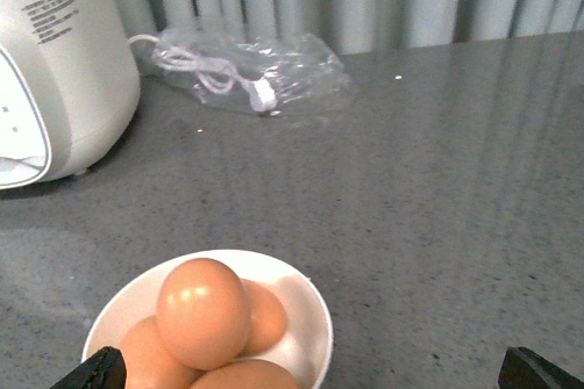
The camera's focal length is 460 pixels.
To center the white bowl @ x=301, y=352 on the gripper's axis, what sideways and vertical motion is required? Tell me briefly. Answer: Go 0.011m to the right and 0.094m down.
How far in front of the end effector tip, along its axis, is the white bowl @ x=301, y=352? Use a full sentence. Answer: In the pointing direction, the distance still to close between the jaws and the white bowl is 0.108m.
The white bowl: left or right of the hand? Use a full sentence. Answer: From the hand's current position, the white bowl is to the right.
